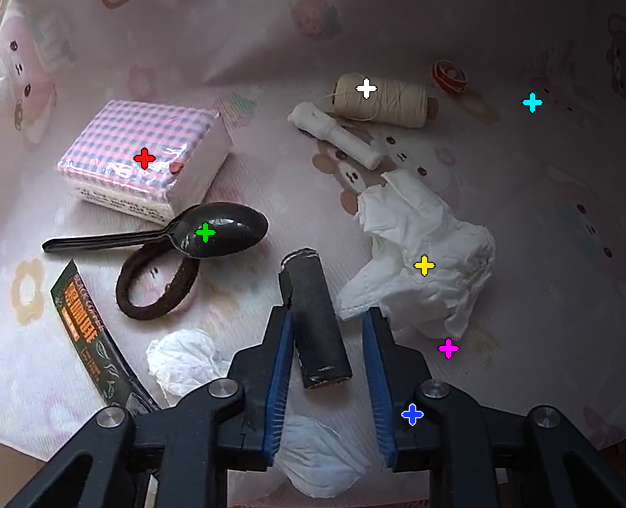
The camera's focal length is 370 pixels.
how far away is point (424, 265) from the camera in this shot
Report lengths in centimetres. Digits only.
12.9
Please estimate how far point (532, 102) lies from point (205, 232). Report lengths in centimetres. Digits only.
21.6
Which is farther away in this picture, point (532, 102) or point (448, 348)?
point (532, 102)
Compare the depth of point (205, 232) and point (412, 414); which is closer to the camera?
point (412, 414)
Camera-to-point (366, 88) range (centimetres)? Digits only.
17.3
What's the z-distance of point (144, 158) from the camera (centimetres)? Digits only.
14.1
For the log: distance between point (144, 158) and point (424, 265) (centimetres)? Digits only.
11.9
